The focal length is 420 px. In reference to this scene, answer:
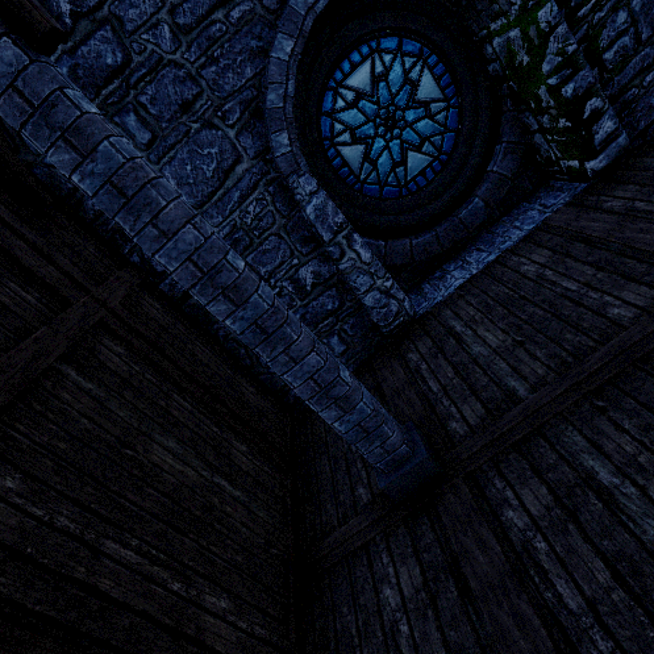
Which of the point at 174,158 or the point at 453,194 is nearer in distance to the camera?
the point at 174,158

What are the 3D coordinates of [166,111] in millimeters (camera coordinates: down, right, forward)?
(-2387, -1782, 5016)

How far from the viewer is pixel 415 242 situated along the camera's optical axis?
6674mm

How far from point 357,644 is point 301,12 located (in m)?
5.99

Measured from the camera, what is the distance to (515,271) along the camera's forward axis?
5434 mm

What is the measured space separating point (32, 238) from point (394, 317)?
4.15 meters

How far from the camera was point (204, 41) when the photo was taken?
4819mm

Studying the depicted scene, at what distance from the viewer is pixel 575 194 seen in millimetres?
5748

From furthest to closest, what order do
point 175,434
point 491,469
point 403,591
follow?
1. point 175,434
2. point 491,469
3. point 403,591

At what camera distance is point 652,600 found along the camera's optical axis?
2.13 m

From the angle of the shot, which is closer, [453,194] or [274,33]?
[274,33]

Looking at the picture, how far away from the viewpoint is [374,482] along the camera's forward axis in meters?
4.29

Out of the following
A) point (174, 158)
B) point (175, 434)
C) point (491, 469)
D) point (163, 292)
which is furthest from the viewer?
point (163, 292)

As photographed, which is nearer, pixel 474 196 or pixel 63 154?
pixel 63 154

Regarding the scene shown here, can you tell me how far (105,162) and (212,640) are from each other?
3093 mm

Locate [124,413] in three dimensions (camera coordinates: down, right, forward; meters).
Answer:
(0.74, -1.68, 3.53)

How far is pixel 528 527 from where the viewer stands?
288 cm

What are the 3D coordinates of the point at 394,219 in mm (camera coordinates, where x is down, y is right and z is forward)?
(-1652, 1062, 6688)

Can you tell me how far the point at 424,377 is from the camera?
199 inches

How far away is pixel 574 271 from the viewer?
15.2 ft

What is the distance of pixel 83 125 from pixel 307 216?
120 inches

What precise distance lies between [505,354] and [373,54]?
4440 millimetres

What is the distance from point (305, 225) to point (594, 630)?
4.88 meters
